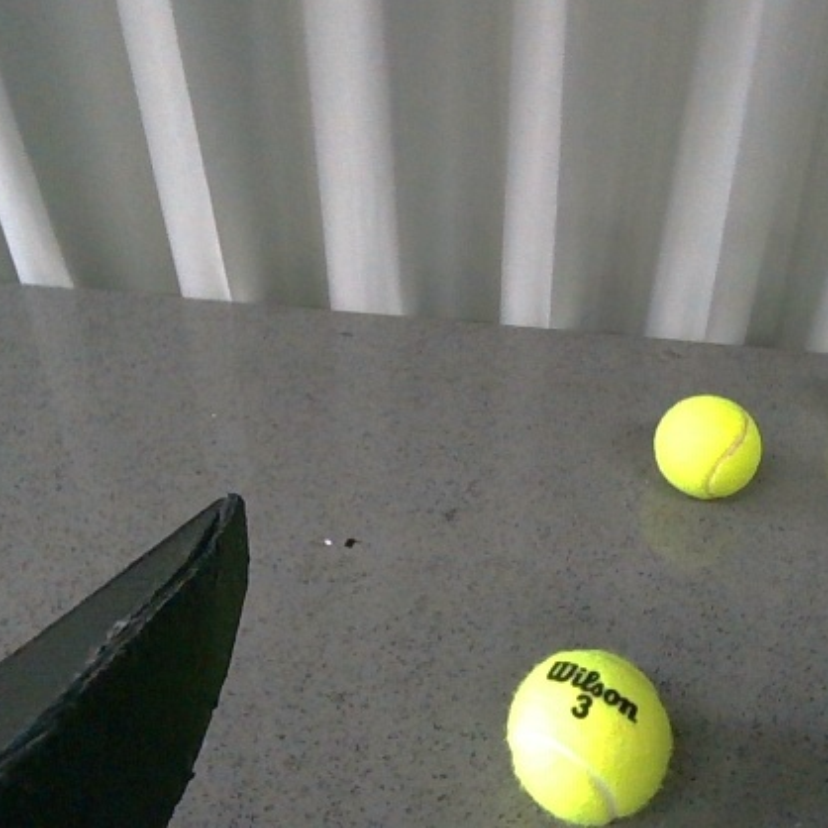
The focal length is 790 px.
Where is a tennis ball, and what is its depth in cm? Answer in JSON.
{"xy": [587, 735], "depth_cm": 30.7}
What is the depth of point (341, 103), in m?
0.615
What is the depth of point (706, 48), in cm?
57.1
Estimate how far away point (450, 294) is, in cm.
70.9
